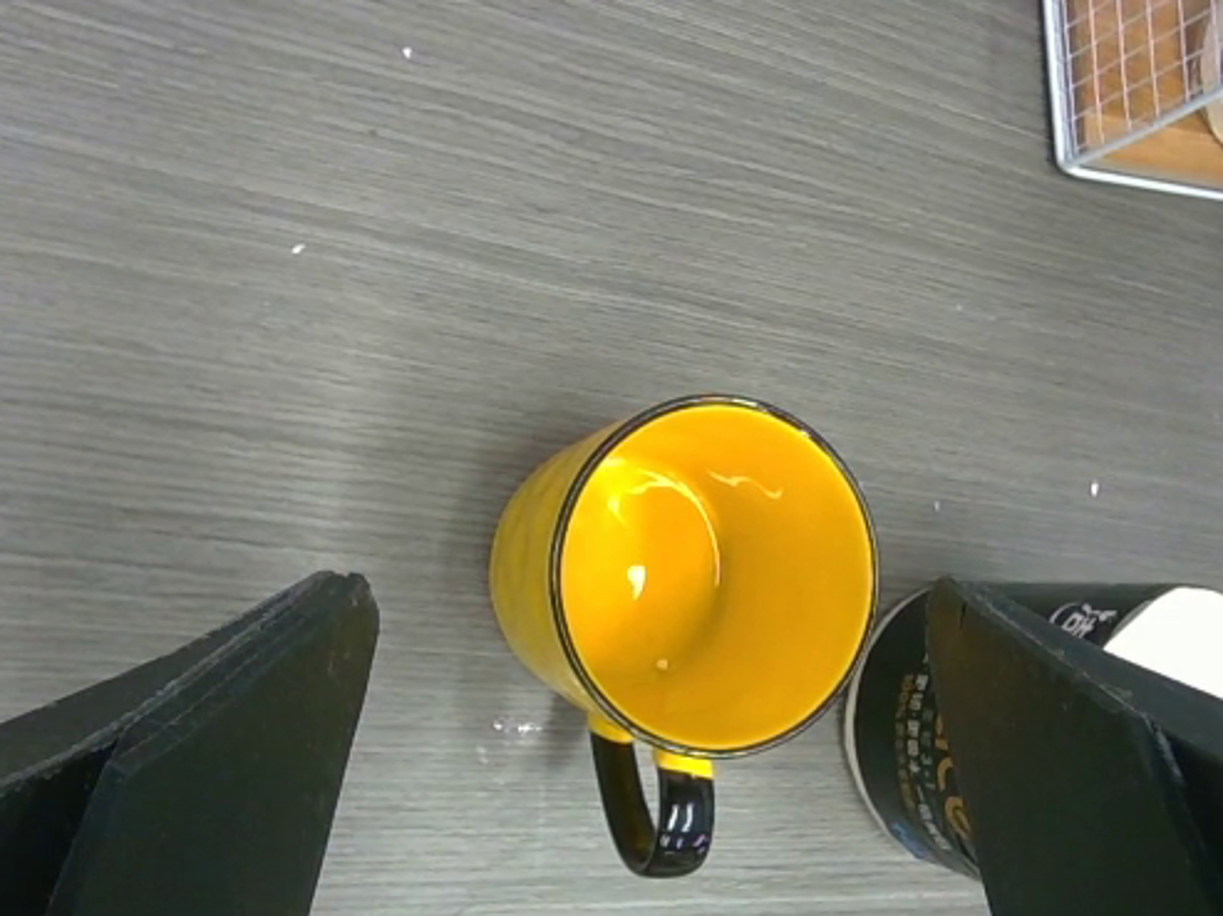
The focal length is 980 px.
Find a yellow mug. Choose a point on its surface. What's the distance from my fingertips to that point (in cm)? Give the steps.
Where the fingertips would meet: pixel (647, 606), depth ≈ 14.9 cm
Yellow mug: pixel (685, 557), depth ≈ 31.5 cm
Forward = object depth - fingertip depth = 31.5 - 14.9 = 16.6 cm
Right of the fingertips ≈ 0.9 cm
Down from the fingertips ≈ 0.4 cm
Total distance = √(forward² + right² + down²) = √(16.6² + 0.9² + 0.4²) = 16.6 cm
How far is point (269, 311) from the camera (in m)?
0.28
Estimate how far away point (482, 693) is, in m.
0.29
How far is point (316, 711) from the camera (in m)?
0.12
